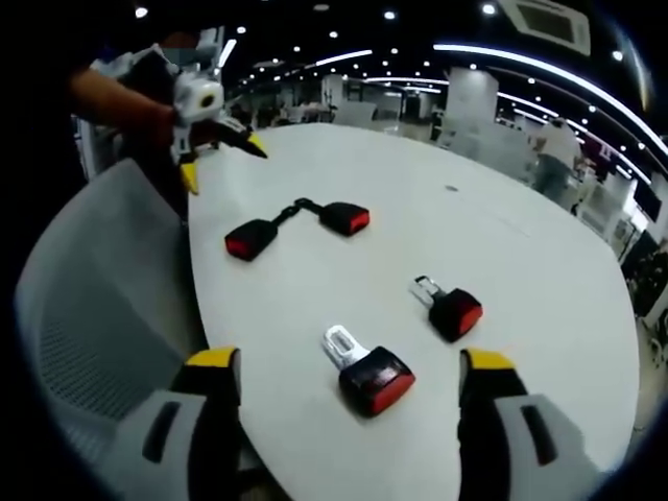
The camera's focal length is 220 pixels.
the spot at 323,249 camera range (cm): 30.4
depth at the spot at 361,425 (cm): 13.4
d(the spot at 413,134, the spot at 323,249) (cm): 535.8
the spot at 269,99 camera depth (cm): 435.0
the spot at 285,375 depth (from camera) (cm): 16.6
